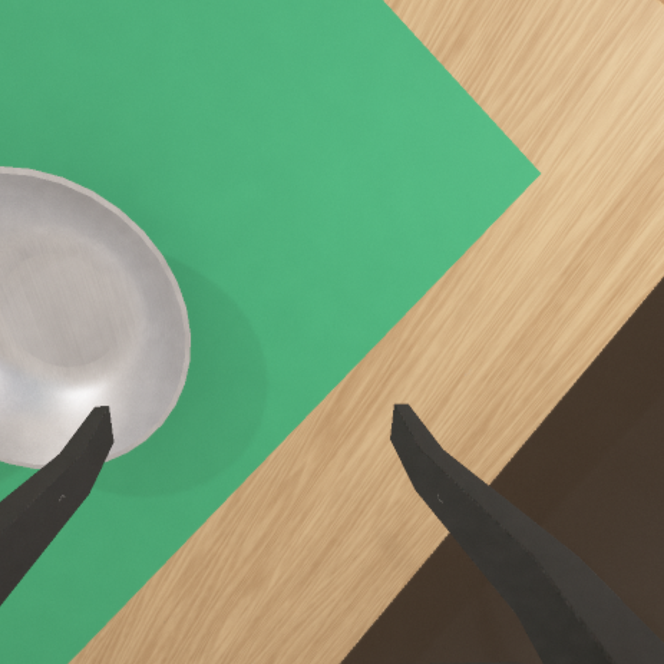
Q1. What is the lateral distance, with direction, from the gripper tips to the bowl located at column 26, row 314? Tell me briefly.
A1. 13.9 cm left, more or less.

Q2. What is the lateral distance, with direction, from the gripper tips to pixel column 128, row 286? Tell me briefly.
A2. 7.4 cm left, more or less.

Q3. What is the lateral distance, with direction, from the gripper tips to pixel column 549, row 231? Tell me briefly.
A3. 17.9 cm right, more or less.

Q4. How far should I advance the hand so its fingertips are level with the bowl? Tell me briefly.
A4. That'd be 14.9 cm.

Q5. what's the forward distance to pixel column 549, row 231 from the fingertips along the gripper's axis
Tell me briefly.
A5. I'd say 15.2 cm.

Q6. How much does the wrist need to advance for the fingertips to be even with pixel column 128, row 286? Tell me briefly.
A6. 14.7 cm from the fingertips.

